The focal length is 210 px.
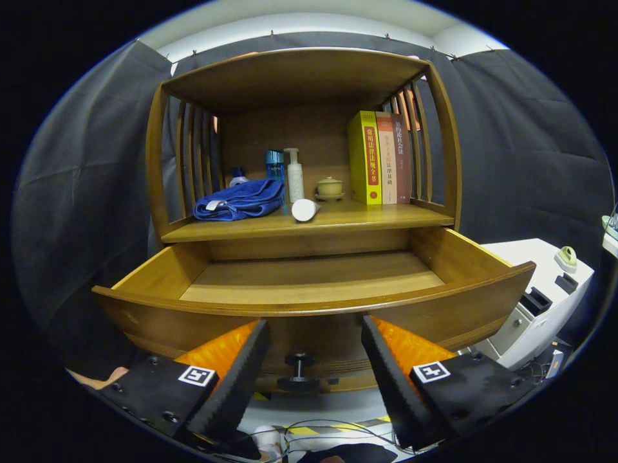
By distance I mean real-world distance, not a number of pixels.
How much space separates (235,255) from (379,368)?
46.7 cm

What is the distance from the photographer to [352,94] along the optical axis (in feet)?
1.41

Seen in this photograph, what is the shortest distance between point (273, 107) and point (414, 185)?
0.49 meters

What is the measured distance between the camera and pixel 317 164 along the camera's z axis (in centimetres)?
60.7

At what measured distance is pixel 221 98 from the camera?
387 mm

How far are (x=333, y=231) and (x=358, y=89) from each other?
433 mm

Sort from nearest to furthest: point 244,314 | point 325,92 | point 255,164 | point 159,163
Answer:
point 244,314 → point 159,163 → point 325,92 → point 255,164

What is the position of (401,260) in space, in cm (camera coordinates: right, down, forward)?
(20.6, 7.5, 42.7)

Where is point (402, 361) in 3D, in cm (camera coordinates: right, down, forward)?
(4.7, 7.7, 7.8)

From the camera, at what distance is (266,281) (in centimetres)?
39.7

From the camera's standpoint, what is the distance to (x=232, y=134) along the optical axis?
0.58 metres

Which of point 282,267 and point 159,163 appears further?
point 282,267

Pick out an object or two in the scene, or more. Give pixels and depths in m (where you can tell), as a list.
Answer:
- small lidded ceramic cup (329, 188): 0.556 m
- white tube (304, 209): 0.330 m
- countertop (361, 218): 0.341 m
- dark knob (298, 370)
- folded blue towel (239, 199): 0.418 m
- white machine (555, 321)

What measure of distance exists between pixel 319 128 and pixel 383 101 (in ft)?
0.75

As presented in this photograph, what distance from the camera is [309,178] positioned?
24.41 inches

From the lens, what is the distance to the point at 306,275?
16.18 inches

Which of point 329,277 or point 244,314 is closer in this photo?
point 244,314

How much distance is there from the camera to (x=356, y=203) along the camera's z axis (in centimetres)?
51.3
